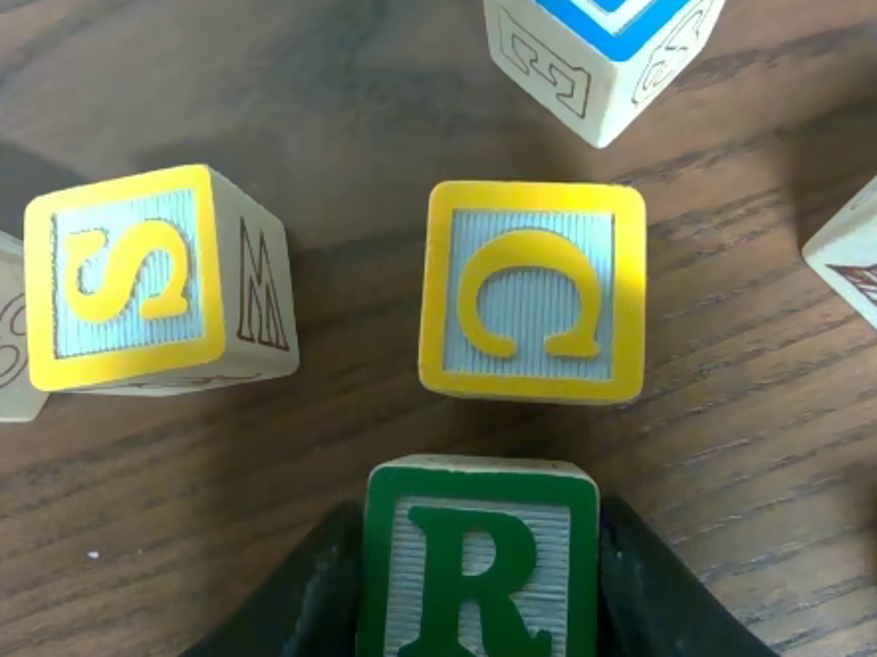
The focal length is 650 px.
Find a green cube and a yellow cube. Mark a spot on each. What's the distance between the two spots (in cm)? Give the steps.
Green cube: pixel (483, 525), depth ≈ 8.1 cm
Yellow cube: pixel (534, 286), depth ≈ 8.7 cm
Gap across the image ≈ 3.1 cm
Depth gap = 8.7 - 8.1 = 0.6 cm
Straight-line distance = sqrt(gap across the image^2 + depth gap^2) = sqrt(3.1^2 + 0.6^2) = 3.2 cm
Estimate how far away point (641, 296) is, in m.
0.085
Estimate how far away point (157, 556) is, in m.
0.115
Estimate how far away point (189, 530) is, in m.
0.115
